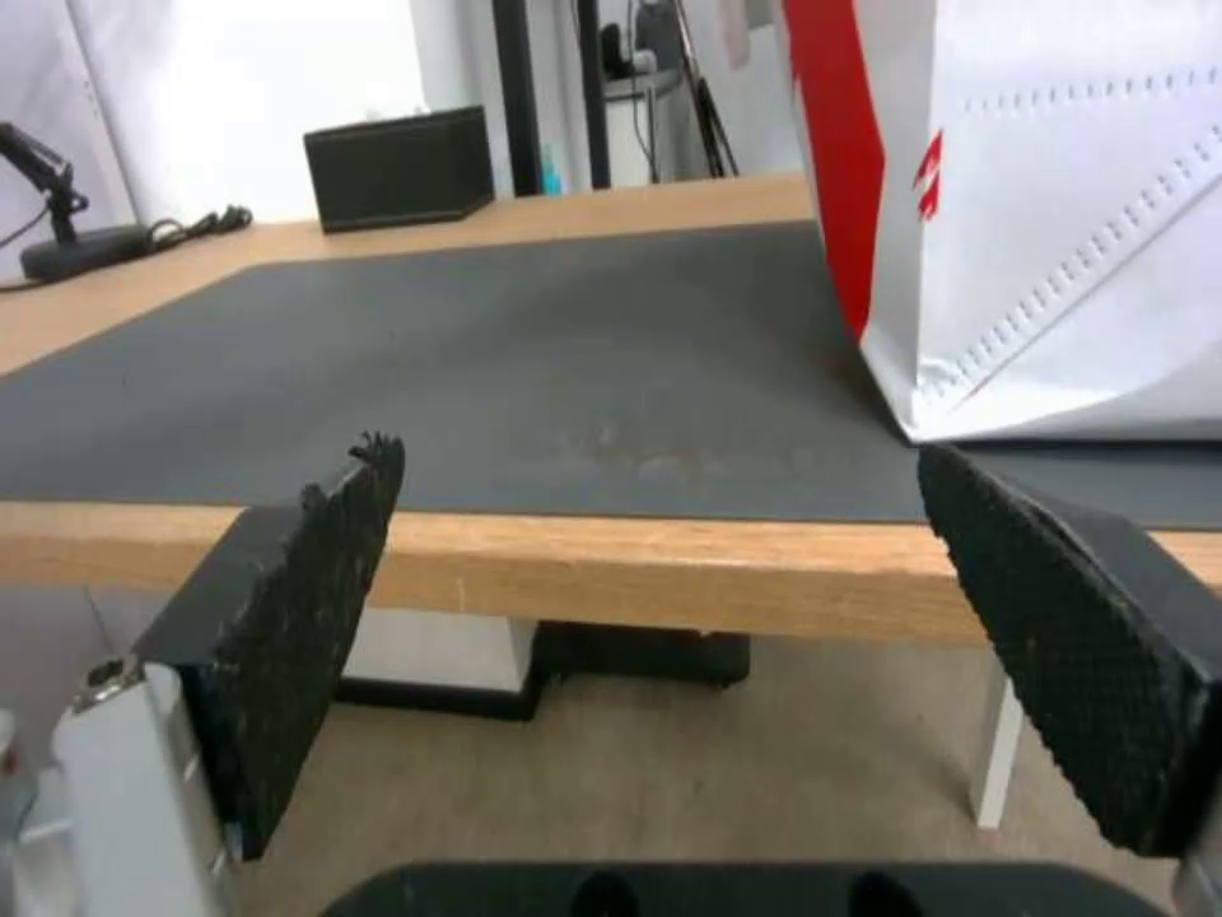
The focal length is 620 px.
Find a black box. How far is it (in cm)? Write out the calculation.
Pixel: (409, 170)
Edges: (313, 185), (489, 159)
Apparent size = √((489 − 313)² + (185 − 159)²) = 178 px
True size ≈ 22.7 cm
Depth = focal length × true size / apparent size = 620 × 22.7 / 178 = 79.1 cm
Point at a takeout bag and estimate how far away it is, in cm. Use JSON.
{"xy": [1016, 157], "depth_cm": 22.0}
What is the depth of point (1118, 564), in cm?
8.1
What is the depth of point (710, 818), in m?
1.034
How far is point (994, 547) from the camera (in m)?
0.101
